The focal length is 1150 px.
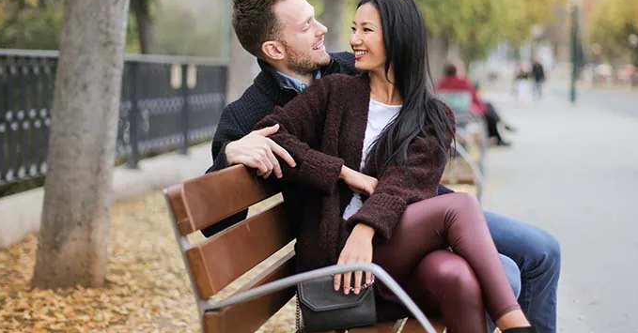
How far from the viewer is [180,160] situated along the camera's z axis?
14.0 m

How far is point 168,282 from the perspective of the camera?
24.6 feet

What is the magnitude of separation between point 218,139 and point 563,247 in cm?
488

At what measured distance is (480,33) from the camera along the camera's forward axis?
32.0m

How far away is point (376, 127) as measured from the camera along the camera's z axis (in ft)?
13.4

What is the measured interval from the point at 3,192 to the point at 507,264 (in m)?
7.46

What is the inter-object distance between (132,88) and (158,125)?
4.12ft

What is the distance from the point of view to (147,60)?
12.8 meters

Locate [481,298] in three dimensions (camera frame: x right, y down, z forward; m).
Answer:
(0.51, 0.42, 3.63)

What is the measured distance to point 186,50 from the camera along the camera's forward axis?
49608 millimetres

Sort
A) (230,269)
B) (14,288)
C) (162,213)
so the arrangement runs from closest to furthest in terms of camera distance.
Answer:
(230,269)
(14,288)
(162,213)

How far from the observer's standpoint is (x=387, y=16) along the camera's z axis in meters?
3.99

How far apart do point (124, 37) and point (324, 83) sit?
3469 millimetres

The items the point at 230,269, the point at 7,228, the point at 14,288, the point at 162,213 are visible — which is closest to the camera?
the point at 230,269

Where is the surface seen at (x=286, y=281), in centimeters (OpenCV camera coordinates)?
(-9, 33, 329)

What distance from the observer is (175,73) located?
1449 centimetres

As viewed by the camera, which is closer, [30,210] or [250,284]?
[250,284]

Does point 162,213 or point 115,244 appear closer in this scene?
point 115,244

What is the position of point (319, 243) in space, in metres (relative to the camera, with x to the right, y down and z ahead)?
(0.00, 0.26, 3.91)

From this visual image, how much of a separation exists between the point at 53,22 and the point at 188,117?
3303mm

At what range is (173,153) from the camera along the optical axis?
584 inches

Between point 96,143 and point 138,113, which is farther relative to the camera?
point 138,113

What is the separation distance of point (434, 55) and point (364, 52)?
117 ft
